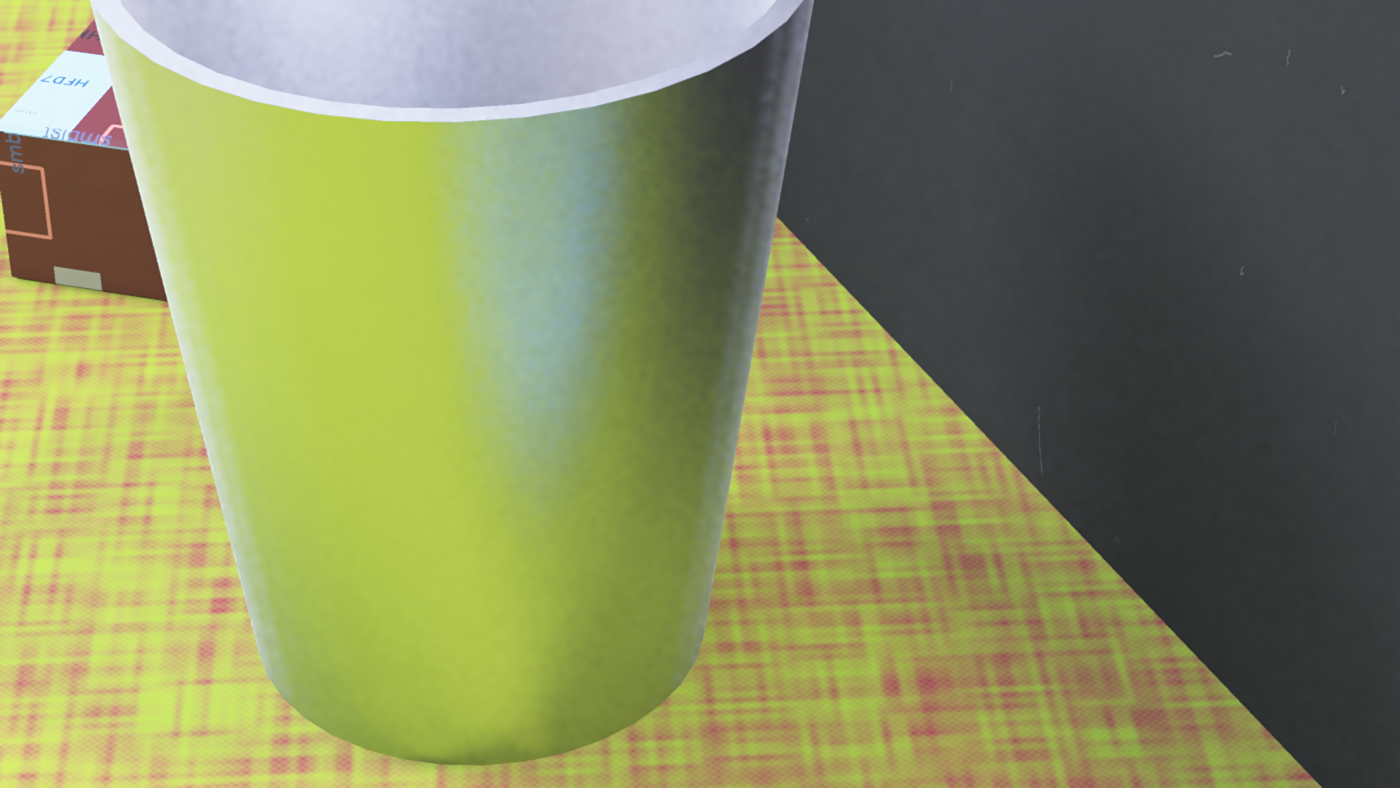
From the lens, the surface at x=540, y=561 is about 15.6 inches away.
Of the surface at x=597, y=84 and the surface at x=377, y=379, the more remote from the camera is the surface at x=597, y=84.
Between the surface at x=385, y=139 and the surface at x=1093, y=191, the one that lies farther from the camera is the surface at x=1093, y=191.
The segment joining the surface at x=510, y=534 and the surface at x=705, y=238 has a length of 1.8 inches.
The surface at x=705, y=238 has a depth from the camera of 14.9 inches.
